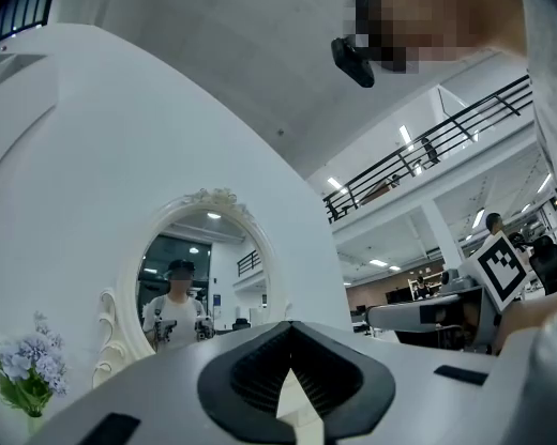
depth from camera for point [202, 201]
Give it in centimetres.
It's about 57.2 centimetres away.

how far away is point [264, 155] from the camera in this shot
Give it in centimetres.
That's 112.0 centimetres.

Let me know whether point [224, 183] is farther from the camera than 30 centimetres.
Yes

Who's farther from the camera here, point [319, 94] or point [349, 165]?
I think point [349, 165].

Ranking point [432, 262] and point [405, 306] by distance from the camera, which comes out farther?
The farther one is point [432, 262].

